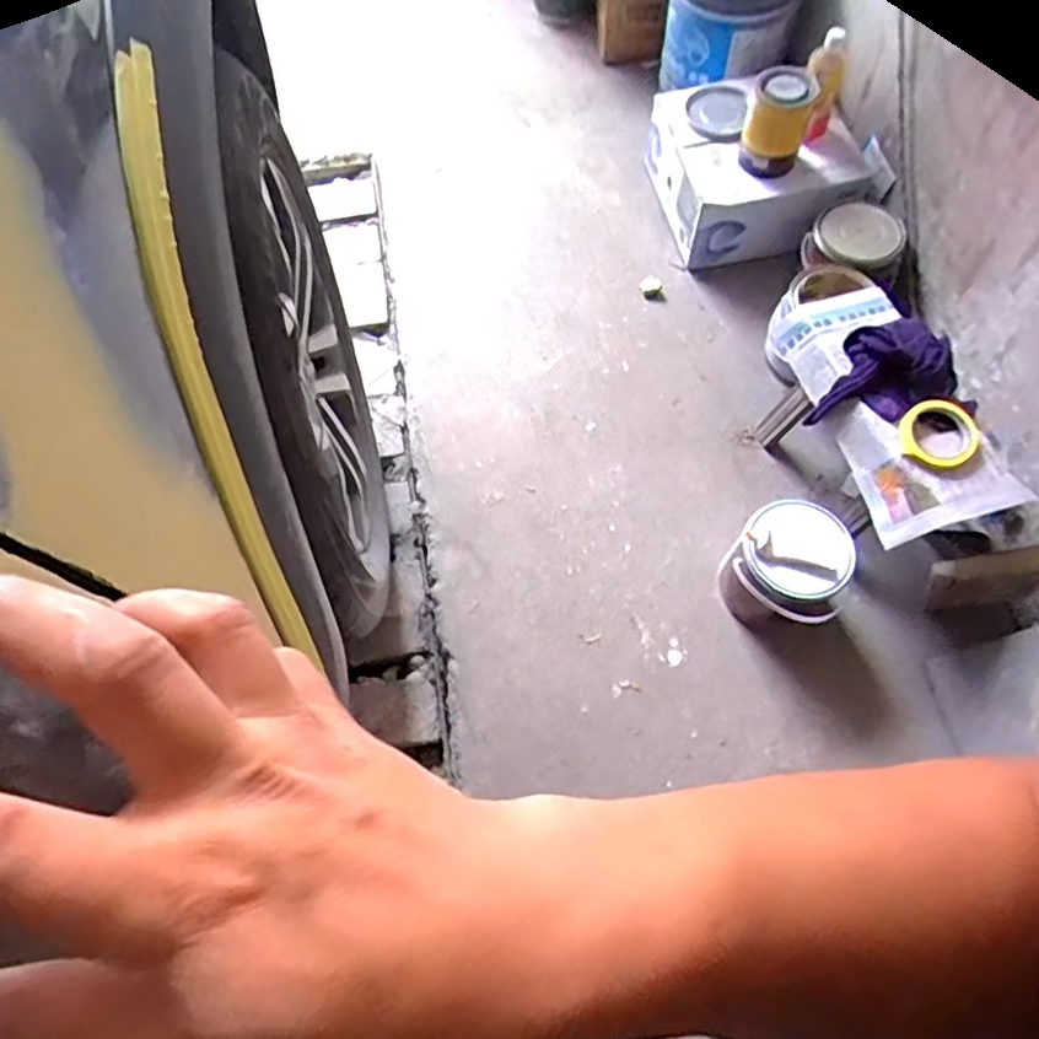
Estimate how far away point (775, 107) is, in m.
1.218
